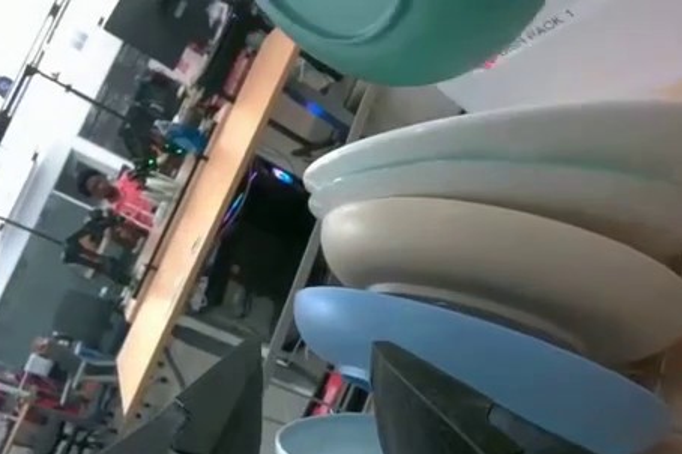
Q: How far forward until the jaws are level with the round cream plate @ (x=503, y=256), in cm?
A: approximately 10.0 cm
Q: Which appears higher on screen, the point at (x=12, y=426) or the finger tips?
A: the finger tips
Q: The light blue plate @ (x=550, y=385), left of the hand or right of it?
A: right
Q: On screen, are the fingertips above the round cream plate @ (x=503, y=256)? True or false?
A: false
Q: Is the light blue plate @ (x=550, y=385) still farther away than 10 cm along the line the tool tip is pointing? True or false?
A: false
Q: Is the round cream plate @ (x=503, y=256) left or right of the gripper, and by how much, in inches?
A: right 3.4 in
